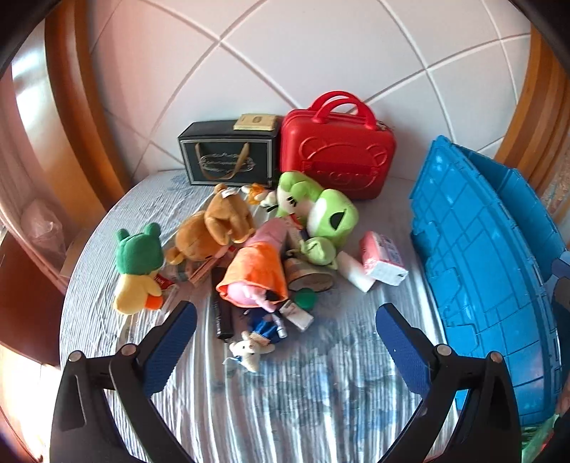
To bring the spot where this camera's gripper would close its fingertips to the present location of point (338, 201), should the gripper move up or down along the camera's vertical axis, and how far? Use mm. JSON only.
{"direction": "up", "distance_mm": 114}

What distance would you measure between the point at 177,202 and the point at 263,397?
57.1 centimetres

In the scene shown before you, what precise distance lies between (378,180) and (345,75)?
0.320m

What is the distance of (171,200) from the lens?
1.997ft

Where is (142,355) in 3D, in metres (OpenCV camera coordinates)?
(-0.055, 0.044, 0.063)

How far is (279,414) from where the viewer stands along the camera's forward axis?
0.301m

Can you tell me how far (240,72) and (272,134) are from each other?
22.2cm

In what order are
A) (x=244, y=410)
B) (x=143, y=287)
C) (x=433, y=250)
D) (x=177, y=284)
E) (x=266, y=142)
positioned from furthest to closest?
(x=266, y=142) → (x=177, y=284) → (x=433, y=250) → (x=143, y=287) → (x=244, y=410)

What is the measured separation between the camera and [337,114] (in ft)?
1.563

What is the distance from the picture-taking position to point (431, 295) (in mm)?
438

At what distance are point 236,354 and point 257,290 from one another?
0.415 feet

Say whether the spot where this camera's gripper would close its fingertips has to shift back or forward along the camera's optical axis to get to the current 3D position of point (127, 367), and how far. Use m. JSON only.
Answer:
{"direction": "back", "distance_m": 0.076}

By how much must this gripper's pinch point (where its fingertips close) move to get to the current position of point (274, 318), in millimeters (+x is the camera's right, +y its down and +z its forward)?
(-18, 108, 257)

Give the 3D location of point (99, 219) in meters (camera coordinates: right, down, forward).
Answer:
(-0.804, -0.095, 0.696)

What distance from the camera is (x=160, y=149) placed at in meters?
0.649

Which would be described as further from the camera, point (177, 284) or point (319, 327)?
point (177, 284)

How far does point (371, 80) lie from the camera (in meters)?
0.467

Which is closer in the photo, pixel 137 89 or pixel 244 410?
pixel 244 410

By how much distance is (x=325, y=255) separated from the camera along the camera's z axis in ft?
1.345

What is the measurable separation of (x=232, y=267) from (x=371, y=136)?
433 mm

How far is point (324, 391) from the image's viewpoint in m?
0.330

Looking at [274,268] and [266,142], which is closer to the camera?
[274,268]

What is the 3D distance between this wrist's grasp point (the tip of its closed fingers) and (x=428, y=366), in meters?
0.091

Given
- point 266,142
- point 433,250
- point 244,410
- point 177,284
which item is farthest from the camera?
point 266,142

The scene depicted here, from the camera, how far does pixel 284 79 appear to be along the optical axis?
488mm

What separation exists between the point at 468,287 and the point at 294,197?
15.35 inches

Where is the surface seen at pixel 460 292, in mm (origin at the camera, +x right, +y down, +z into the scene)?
(325, 96, 299)
